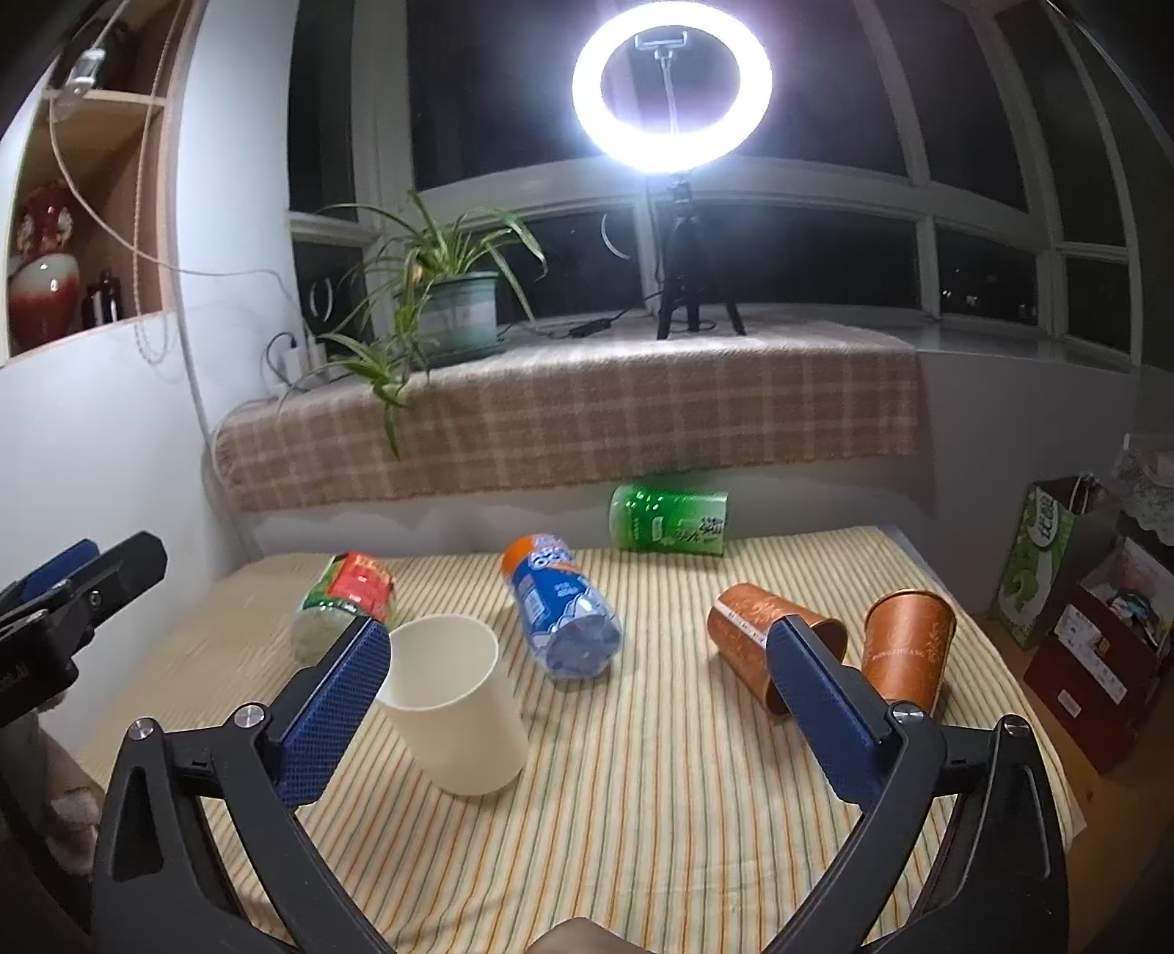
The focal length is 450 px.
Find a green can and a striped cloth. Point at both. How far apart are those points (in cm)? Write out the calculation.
Green can: at (666, 521), depth ≈ 42.8 cm
Striped cloth: at (617, 405), depth ≈ 44.9 cm
Gap in the image plane ≈ 12.4 cm
Depth gap = 44.9 − 42.8 = 2.1 cm
Total distance = √(gap in the image plane² + depth gap²) = √(12.4² + 2.1²) = 12.6 cm
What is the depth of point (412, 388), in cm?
46.3
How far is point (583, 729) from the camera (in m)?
0.267
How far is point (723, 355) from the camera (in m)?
0.420
